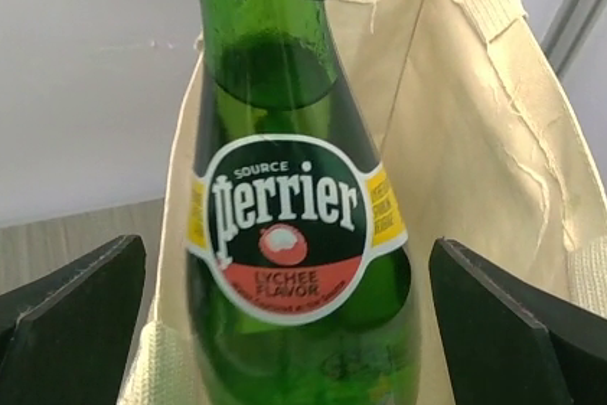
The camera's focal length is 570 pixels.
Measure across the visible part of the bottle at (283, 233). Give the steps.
Real size ~ 5.0 cm
Edge pixels: (188, 237), (404, 228)
Apparent size = sqrt((404 - 188)**2 + (237 - 228)**2) = 216 px
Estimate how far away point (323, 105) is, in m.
0.116
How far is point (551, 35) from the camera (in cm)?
60.7
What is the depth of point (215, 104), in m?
0.118
